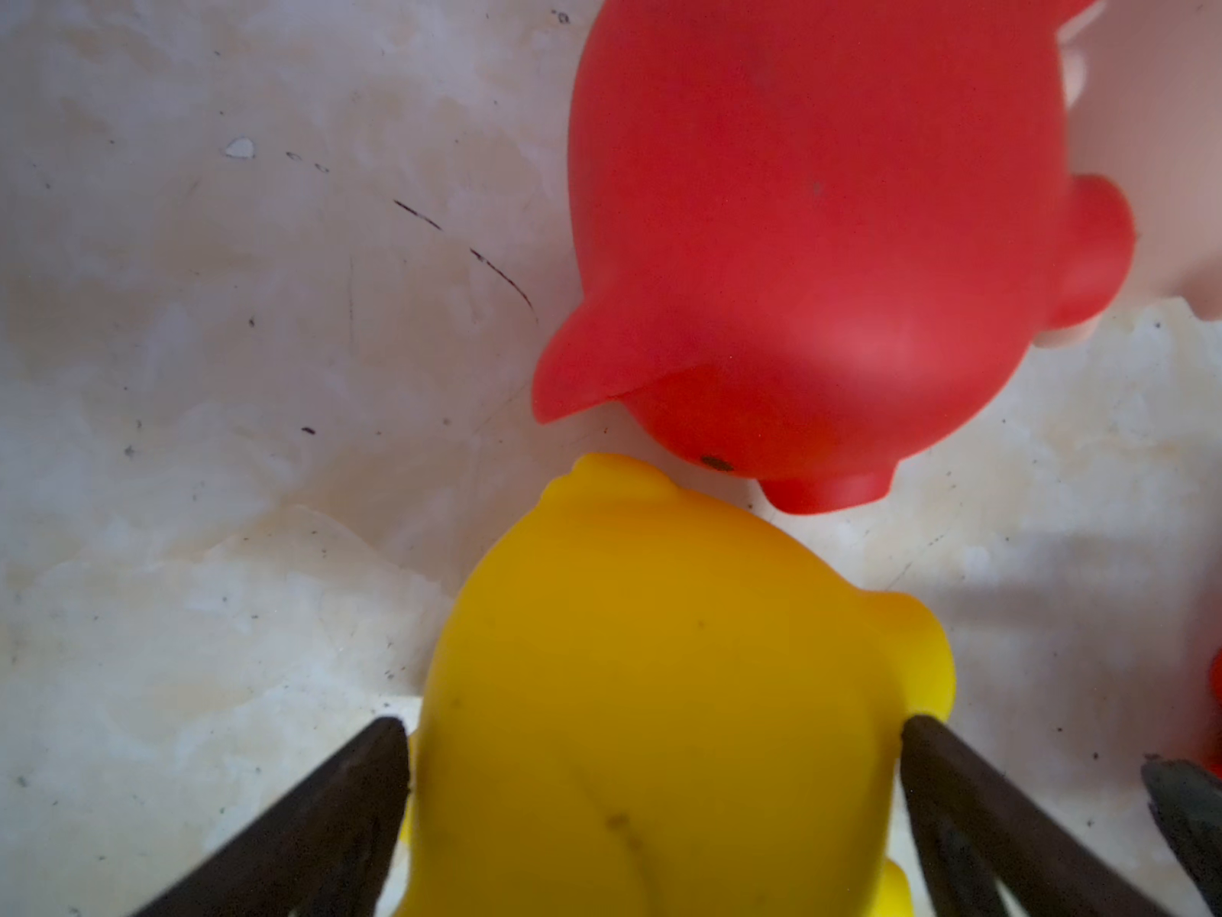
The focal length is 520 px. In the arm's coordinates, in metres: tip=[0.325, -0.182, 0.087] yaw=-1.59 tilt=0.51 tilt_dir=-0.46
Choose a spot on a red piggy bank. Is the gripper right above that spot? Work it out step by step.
Red piggy bank: at (838, 224)
Spot straight below the gripper: (595, 614)
Error right in the image ≈ 0.025 m
Error up in the image ≈ 0.084 m
Image right, in the arm's axes = (cos(yaw), sin(yaw)) = (cos(-1.59), sin(-1.59)) = (-0.019, -1.000)
Image up, in the arm's axes = (-sin(yaw), cos(yaw)) = (1.000, -0.019)
Move = error right × image right + error up × image up = 0.025 × (-0.019, -1.000) + 0.084 × (1.000, -0.019) = (0.084, -0.027) m
Target = tip + move = (0.325, -0.182) + (0.084, -0.027) = (0.409, -0.209) m
Length of the move = √(0.084² + (-0.027)²) = 0.088 m
Lined up (within 0.02 m)? 0.088 ≥ 0.02, so no
